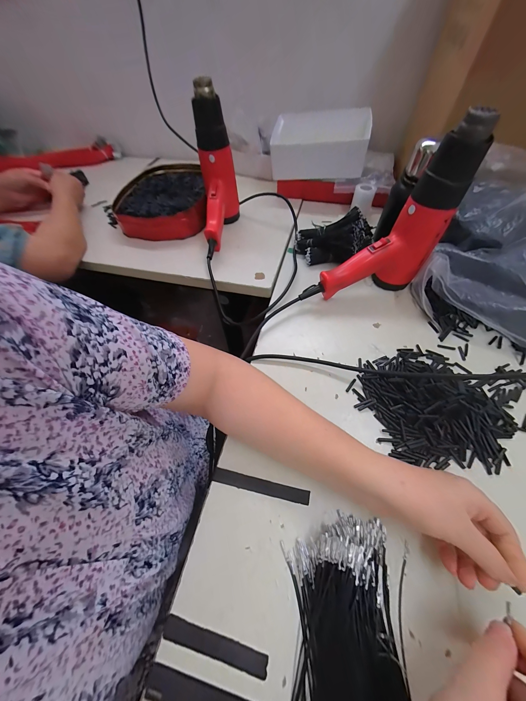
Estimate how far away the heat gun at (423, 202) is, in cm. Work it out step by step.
Edge pixels: (496, 111), (325, 300)
Actual span ≈ 39.0 cm
Span in pixels = √((496 − 325)² + (300 − 111)²) = 255 px
Focal length ≈ 230 px
Depth = focal length × actual span ÷ span in pixels = 230 × 39.0 ÷ 255 = 35.2 cm
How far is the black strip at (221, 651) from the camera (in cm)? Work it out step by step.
Edge pixels: (164, 624), (266, 668)
Actual span ≈ 10.0 cm
Span in pixels = √((266 − 164)² + (668 − 624)²) = 111 px
Depth = focal length × actual span ÷ span in pixels = 230 × 10.0 ÷ 111 = 20.7 cm
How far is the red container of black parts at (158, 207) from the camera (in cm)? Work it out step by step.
Edge pixels: (112, 203), (206, 203)
Actual span ≈ 25.7 cm
Span in pixels = 206 − 112 = 94 px
Depth = focal length × actual span ÷ span in pixels = 230 × 25.7 ÷ 94 = 62.9 cm
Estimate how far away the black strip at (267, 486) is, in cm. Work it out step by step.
Edge pixels: (213, 474), (310, 499)
Actual span ≈ 12.0 cm
Span in pixels = √((310 − 213)² + (499 − 474)²) = 100 px
Depth = focal length × actual span ÷ span in pixels = 230 × 12.0 ÷ 100 = 27.6 cm
